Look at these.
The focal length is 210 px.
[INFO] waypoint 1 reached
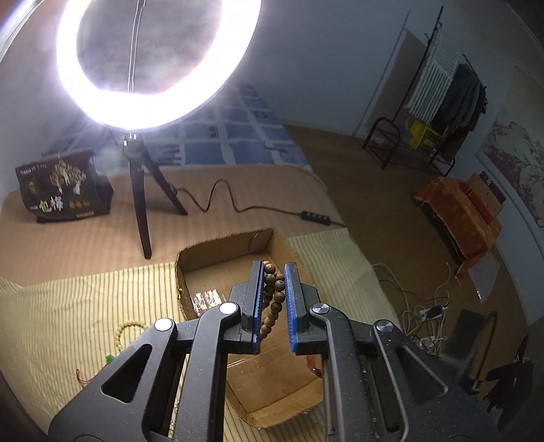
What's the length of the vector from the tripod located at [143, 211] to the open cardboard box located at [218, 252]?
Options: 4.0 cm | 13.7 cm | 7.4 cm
13.7 cm
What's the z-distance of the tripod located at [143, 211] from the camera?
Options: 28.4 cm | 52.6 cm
28.4 cm
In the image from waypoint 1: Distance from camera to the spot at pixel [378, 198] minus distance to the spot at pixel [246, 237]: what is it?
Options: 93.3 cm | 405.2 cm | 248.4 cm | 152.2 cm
93.3 cm
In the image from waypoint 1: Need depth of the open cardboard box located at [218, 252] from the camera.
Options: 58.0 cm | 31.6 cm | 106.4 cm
31.6 cm
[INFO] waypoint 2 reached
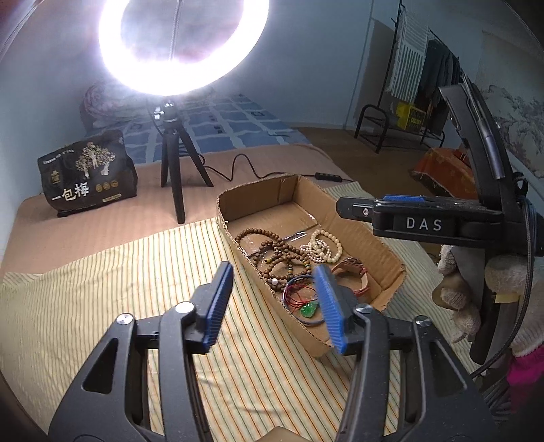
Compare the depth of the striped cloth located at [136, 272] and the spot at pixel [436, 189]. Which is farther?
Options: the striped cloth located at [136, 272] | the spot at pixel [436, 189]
the spot at pixel [436, 189]
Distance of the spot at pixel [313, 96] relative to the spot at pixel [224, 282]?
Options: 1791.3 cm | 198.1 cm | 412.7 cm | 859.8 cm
198.1 cm
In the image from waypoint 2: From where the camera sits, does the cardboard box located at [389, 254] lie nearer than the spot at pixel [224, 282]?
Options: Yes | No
No
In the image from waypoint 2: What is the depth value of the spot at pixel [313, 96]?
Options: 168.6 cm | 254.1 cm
168.6 cm
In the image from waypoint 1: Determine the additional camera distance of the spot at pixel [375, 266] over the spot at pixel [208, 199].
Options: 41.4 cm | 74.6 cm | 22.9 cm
41.4 cm
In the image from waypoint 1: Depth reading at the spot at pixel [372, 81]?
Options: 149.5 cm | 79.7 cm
149.5 cm
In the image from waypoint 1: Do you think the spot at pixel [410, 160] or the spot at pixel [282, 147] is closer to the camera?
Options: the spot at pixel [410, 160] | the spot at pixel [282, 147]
the spot at pixel [282, 147]
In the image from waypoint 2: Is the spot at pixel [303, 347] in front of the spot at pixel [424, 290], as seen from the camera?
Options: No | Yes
Yes
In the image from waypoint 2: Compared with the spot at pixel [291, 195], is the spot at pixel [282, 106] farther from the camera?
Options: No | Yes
Yes
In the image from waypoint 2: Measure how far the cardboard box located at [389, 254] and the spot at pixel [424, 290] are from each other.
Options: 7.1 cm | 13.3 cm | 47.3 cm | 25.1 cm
13.3 cm
